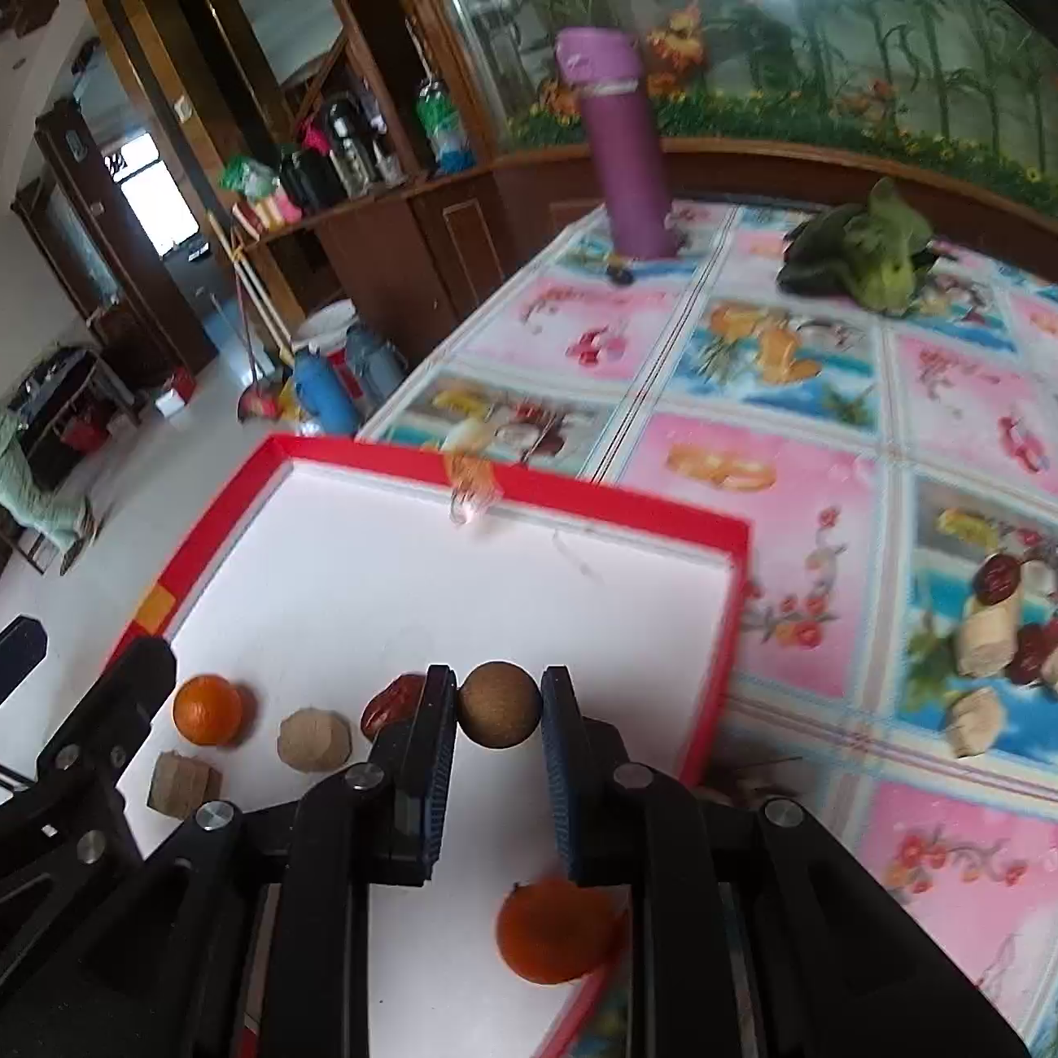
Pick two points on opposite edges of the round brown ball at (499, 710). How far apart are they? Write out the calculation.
True span ≈ 2.1 cm
Edges: (499, 661), (499, 748)
Span in pixels = 748 - 661 = 87 px
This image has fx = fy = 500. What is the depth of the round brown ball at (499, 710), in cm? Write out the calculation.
Distance = focal length × true span / span in pixels = 500 × 2.1 / 87 = 12.1 cm
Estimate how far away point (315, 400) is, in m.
1.566
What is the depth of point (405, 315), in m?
1.488
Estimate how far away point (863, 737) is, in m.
0.133
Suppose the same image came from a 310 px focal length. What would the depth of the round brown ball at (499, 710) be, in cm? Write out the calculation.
Distance = focal length × true span / span in pixels = 310 × 2.1 / 87 = 7.5 cm
